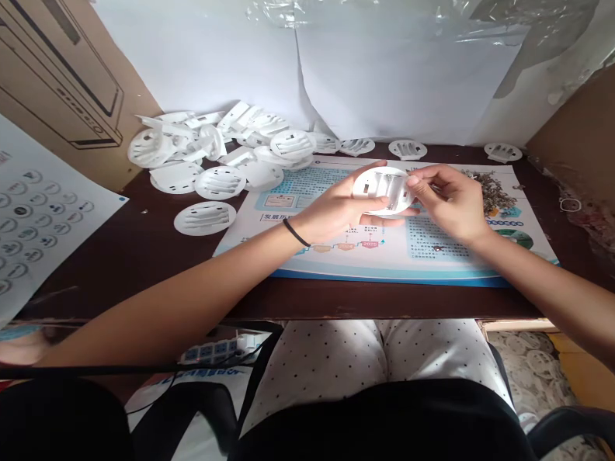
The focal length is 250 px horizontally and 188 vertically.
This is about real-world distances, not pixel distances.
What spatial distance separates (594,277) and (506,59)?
1.302 feet

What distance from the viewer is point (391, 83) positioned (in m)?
0.347

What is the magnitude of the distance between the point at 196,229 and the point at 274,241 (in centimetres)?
13.6

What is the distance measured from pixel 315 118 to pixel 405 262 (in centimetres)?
35.4

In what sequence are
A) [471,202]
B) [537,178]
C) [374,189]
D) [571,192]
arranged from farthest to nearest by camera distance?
[537,178], [571,192], [374,189], [471,202]

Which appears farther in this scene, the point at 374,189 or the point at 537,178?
the point at 537,178

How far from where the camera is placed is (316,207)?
255 mm

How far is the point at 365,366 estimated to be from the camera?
39.0cm

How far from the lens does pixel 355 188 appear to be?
10.32 inches

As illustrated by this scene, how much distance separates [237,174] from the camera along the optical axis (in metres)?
0.394

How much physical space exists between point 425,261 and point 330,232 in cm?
12.9

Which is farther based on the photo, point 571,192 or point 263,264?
point 571,192

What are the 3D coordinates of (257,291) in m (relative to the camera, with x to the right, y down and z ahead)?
(-0.059, 0.101, 0.342)

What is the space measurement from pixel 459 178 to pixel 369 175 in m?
0.094

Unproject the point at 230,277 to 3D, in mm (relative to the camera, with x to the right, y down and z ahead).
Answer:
(-64, 56, 248)

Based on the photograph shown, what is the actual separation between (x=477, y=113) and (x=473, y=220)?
0.302 m

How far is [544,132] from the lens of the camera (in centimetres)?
34.0

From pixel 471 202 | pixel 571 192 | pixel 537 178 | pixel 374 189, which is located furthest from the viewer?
pixel 537 178

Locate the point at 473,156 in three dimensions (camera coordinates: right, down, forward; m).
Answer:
(0.303, -0.184, 0.396)

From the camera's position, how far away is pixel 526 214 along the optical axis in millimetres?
296

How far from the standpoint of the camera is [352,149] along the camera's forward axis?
422 millimetres

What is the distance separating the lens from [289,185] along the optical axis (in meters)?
0.390
